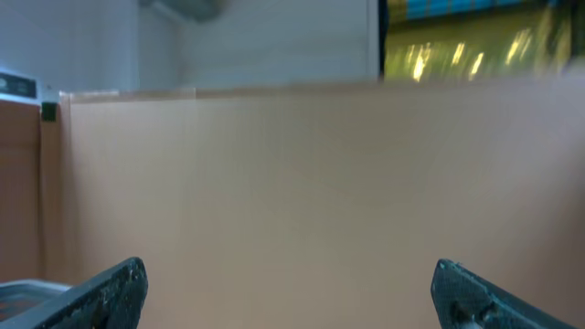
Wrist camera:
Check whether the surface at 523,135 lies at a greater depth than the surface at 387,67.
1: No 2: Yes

1

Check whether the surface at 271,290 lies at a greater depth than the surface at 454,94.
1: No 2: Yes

2

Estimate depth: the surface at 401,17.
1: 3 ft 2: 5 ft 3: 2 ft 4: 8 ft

4

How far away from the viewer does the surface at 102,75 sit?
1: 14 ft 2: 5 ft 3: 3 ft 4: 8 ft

4

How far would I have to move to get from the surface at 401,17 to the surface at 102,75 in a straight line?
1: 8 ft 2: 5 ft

1

